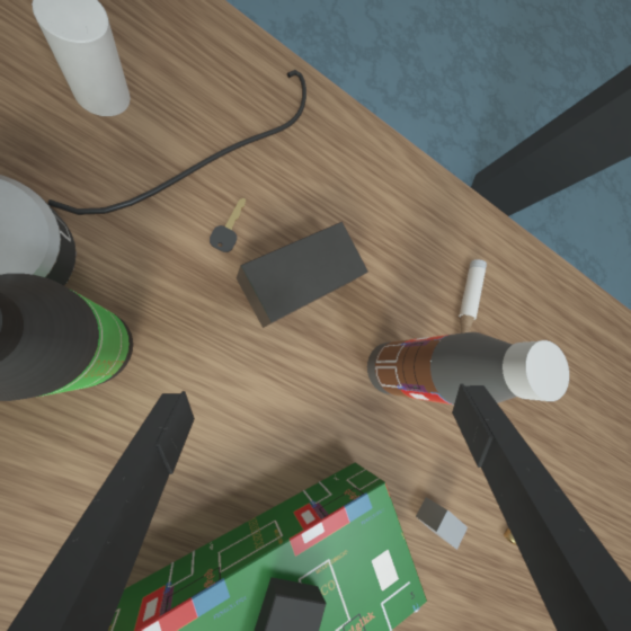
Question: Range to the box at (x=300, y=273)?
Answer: Looks like 24.0 centimeters.

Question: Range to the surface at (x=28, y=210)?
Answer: Looks like 19.2 centimeters.

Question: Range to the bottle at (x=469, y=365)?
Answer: Looks like 18.3 centimeters.

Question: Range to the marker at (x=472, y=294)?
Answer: Looks like 32.3 centimeters.

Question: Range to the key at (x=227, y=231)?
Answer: Looks like 26.2 centimeters.

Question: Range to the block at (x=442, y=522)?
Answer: Looks like 25.9 centimeters.

